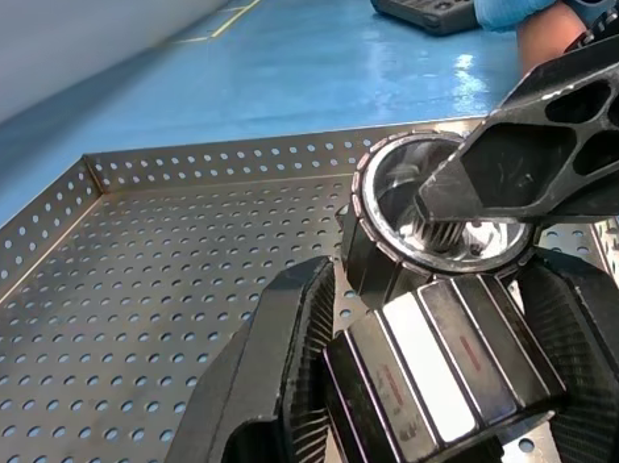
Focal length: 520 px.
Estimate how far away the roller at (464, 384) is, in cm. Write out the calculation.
Actual size ~ 3.4 cm
Endpoints: (340, 447), (539, 347)
Size in the image = sqrt((539 - 340)**2 + (447 - 347)**2) = 223 px
Distance = focal length * actual size / size in the image = 520 * 3.4 / 223 = 7.9 cm
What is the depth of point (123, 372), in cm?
27.1
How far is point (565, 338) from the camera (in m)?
0.079
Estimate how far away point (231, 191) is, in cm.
40.0
